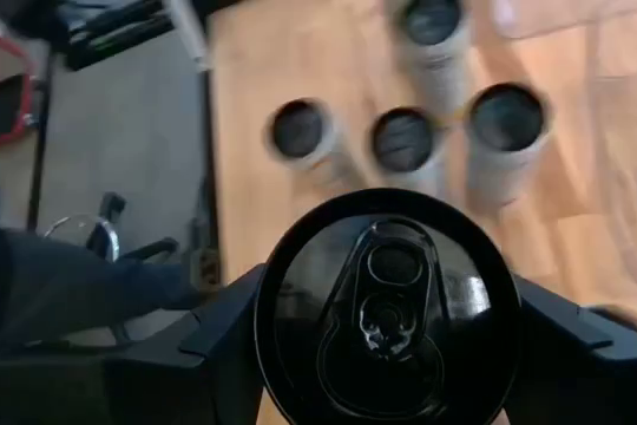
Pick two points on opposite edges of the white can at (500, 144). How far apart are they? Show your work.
Real size ~ 5.0 cm
Edges: (470, 144), (545, 144)
Size in the image = 545 - 470 = 75 px
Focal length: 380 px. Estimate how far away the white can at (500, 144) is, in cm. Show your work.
Distance = focal length * real size / size in the image = 380 * 5.0 / 75 = 25.3 cm
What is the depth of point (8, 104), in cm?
206.8
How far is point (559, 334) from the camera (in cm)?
6.7
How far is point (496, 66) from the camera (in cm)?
44.8
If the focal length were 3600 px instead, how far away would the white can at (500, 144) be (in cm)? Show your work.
Distance = focal length * real size / size in the image = 3600 * 5.0 / 75 = 240.0 cm
